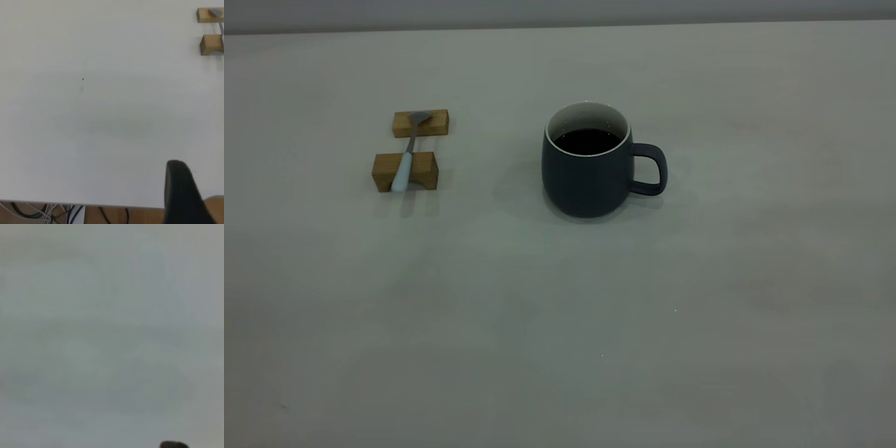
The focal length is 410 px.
Report the point-to-point distance between the surface at x=112, y=402 and the surface at x=222, y=289. Measure in centimetres. -> 24.6 cm
Is the surface at x=222, y=289 in front of the surface at x=168, y=413, as seen from the camera? Write 1 for yes and 0 for no. -> 0
How far is the surface at x=218, y=258 from where the picture was taken in centimetres? -> 65.8 cm
How far into the scene is the surface at x=78, y=338, counting from the camera in centimetres? -> 56.0 cm
How far is the surface at x=168, y=413 located from the surface at x=175, y=364 in centimetres? -> 7.1 cm
